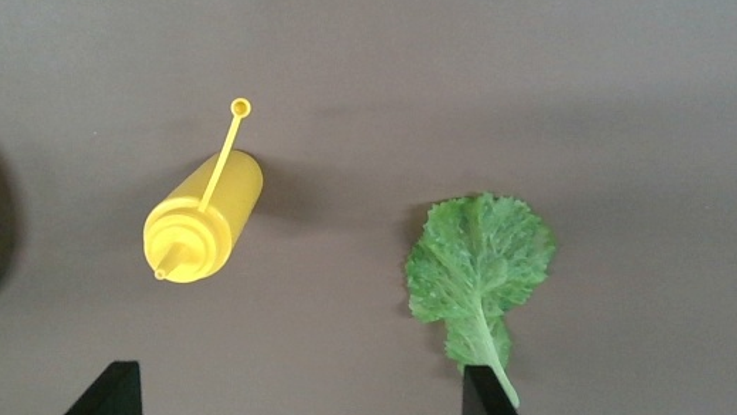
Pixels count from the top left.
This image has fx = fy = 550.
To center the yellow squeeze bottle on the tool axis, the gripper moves 6.5 cm to the left and 1.9 cm up.
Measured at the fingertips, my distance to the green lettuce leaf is 28.9 cm.
